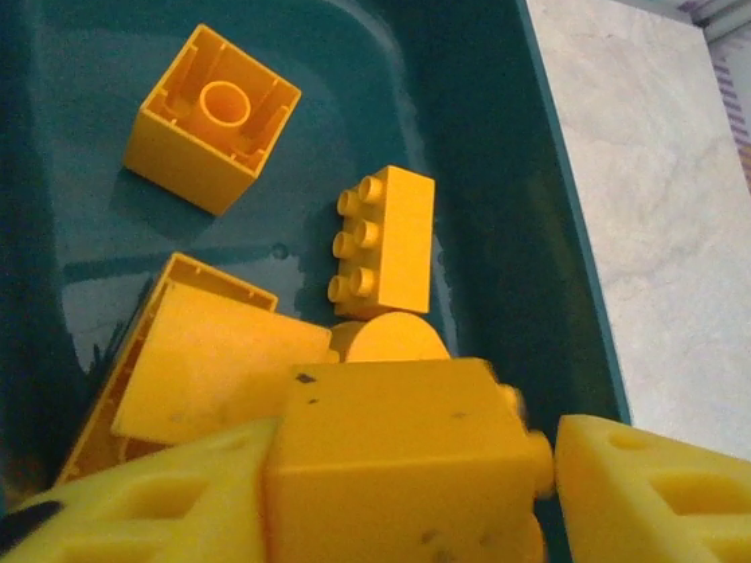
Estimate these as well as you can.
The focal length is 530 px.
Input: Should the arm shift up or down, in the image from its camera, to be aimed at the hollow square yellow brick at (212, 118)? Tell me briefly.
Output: Up from the camera's view.
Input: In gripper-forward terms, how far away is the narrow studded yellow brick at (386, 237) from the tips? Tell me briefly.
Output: Approximately 8.8 centimetres.
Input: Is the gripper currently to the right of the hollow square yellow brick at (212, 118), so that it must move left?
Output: yes
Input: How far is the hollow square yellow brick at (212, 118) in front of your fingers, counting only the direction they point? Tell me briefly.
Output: Around 6.9 centimetres to go.
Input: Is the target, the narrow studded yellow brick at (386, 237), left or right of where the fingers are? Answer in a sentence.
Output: The answer is left.
